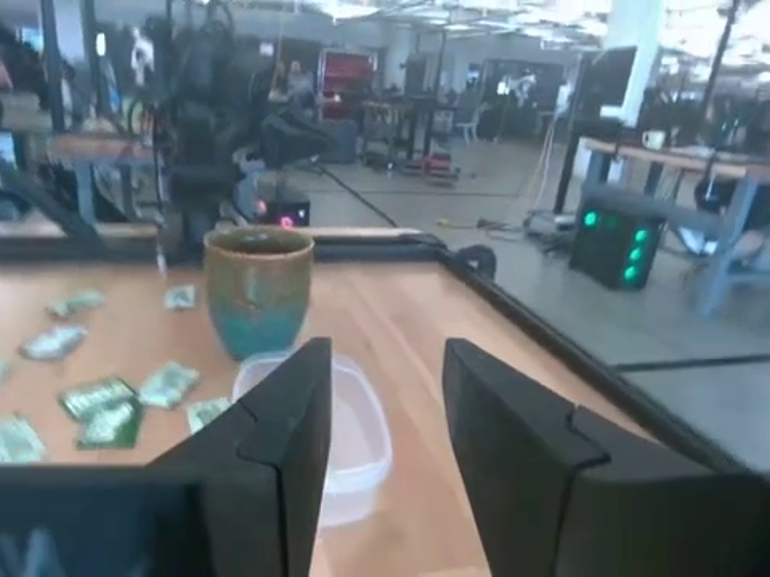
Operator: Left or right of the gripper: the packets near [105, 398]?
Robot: Left.
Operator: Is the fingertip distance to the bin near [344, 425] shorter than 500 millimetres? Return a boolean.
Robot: True
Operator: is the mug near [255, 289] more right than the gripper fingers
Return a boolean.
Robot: False
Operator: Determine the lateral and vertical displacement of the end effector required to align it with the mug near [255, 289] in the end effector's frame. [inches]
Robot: 3.1 inches to the left, then 3.9 inches down.
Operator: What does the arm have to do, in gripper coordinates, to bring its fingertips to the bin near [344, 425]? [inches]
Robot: 0.2 inches to the left, then 7.1 inches down, then 9.2 inches forward.
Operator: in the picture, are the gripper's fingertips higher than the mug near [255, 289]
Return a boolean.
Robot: False.
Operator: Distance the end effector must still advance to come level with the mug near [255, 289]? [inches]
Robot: 12.3 inches.
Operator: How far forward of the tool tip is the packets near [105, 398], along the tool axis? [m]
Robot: 0.261 metres.
